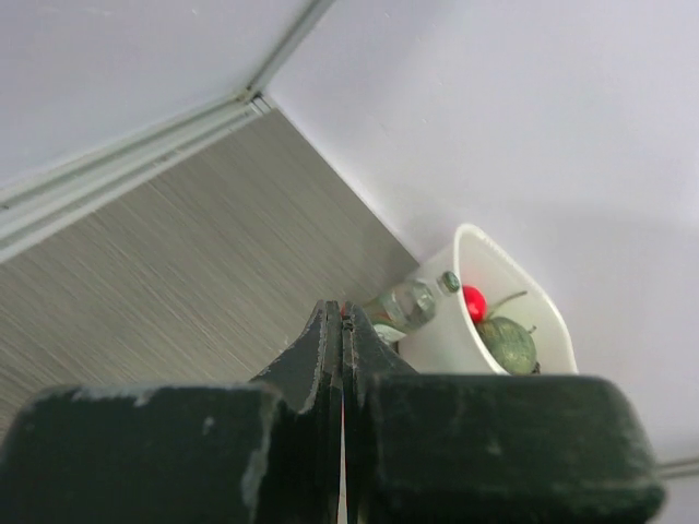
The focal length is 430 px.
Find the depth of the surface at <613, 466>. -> The camera is 0.031 metres from the surface at <613, 466>.
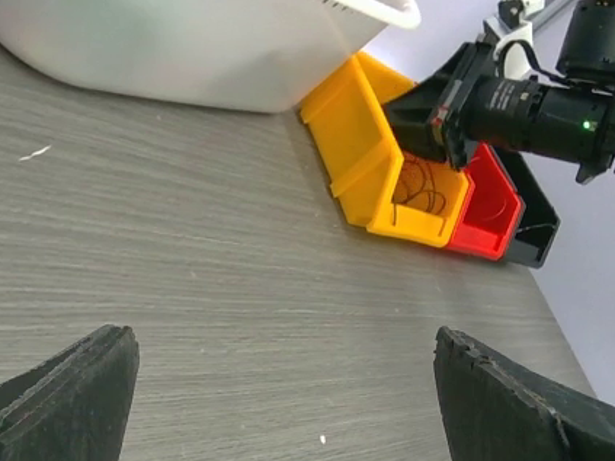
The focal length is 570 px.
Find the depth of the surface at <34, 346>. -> The camera is 0.255 metres from the surface at <34, 346>.
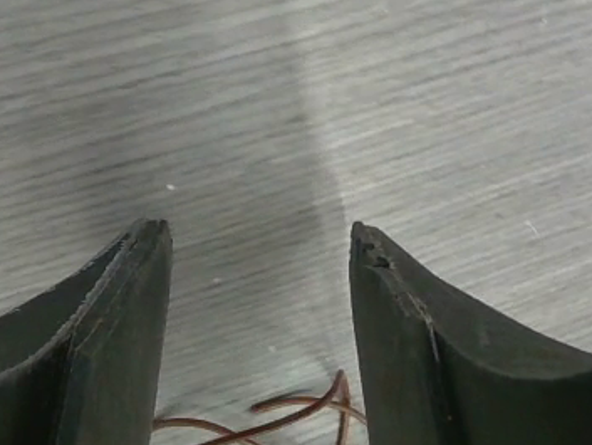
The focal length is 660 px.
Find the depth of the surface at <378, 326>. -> The camera is 0.113 metres from the surface at <378, 326>.
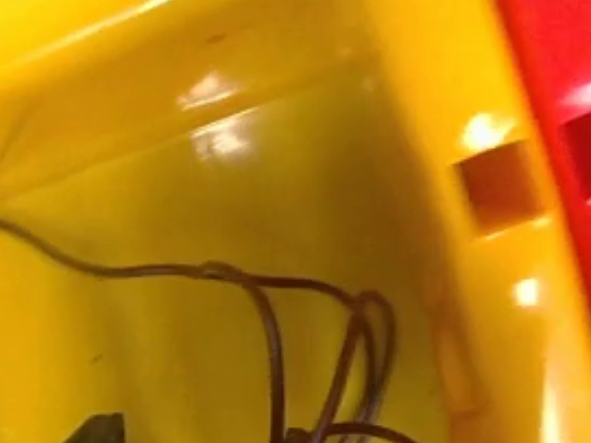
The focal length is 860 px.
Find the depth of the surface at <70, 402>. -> The camera is 0.158 metres from the surface at <70, 402>.
